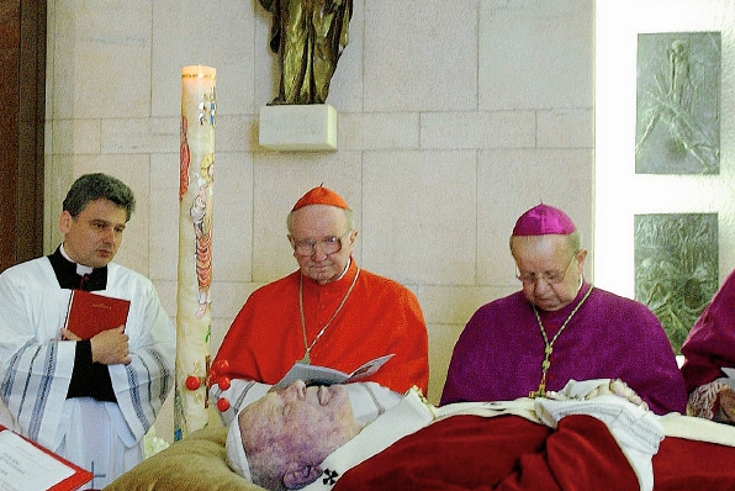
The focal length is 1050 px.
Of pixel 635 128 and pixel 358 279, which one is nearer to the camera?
pixel 358 279

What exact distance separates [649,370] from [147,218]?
2961 millimetres

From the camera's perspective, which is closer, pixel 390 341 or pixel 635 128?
pixel 390 341

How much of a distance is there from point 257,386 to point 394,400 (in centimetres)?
82

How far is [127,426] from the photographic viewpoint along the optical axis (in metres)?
4.47

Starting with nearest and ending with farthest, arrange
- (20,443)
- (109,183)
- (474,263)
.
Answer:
(20,443) < (109,183) < (474,263)

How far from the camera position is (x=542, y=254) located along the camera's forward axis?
471cm

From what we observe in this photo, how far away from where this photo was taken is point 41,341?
14.6 ft

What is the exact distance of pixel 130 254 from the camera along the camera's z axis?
6133 millimetres

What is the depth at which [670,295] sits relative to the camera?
243 inches

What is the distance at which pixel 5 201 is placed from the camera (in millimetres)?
5886

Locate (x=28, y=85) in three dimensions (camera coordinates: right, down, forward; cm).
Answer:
(-200, -94, 604)

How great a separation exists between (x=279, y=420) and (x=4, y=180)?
10.8ft

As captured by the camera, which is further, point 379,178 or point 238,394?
point 379,178

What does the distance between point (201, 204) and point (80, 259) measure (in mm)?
870

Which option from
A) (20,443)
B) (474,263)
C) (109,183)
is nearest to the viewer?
(20,443)

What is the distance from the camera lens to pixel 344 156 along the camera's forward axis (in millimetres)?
5985

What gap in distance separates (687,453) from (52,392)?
251 cm

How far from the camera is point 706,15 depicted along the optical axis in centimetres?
620

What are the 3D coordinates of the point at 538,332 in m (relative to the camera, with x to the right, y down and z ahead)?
(0.75, 0.39, 4.81)

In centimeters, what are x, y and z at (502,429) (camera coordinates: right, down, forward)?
(40, 56, 326)

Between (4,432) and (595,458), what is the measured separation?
5.42 ft

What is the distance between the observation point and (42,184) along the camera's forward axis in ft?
20.2
